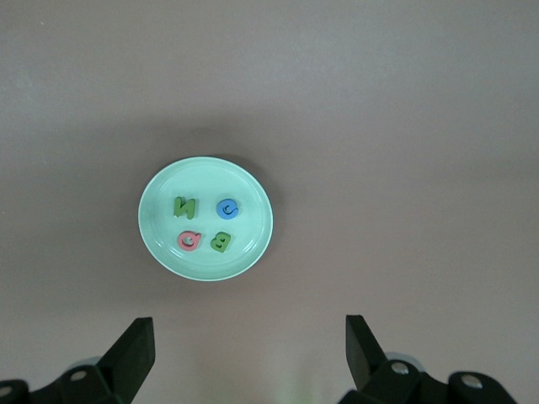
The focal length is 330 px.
In gripper coordinates, the vertical delta from the gripper's pointing axis to the green plate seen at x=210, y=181 is 0.05 m up.
To center on the green plate, the arm must translate left.
